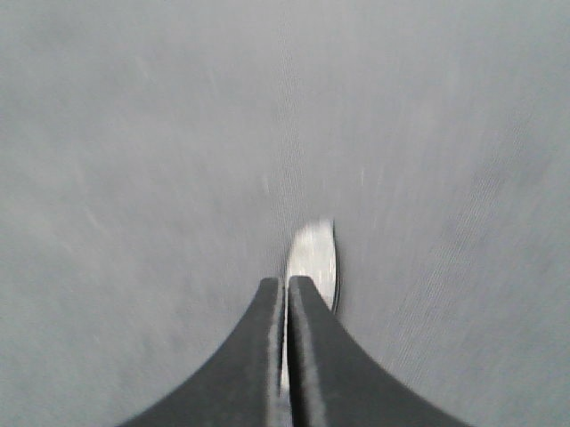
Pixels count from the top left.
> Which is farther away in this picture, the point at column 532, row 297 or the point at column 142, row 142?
The point at column 142, row 142.
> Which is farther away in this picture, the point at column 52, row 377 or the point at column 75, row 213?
The point at column 75, row 213.
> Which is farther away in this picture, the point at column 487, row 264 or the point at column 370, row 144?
The point at column 370, row 144.
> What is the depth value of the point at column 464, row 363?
~250 millimeters.
